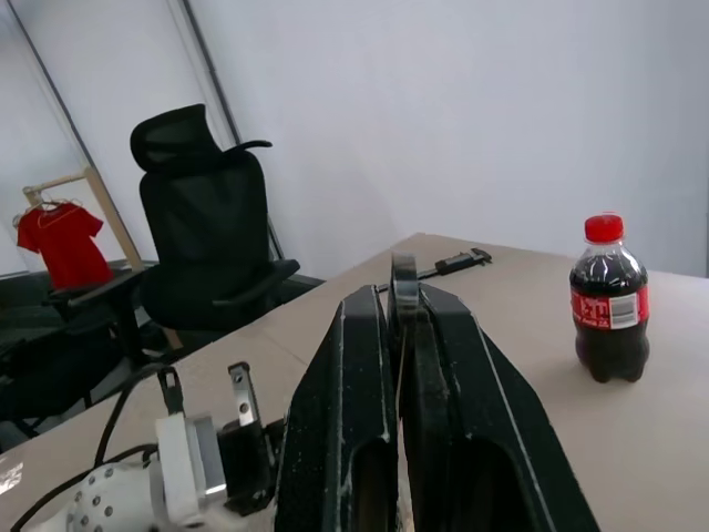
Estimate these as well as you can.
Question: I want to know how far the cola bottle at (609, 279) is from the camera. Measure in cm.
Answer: 36.1

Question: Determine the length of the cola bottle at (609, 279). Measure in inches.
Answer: 5.7

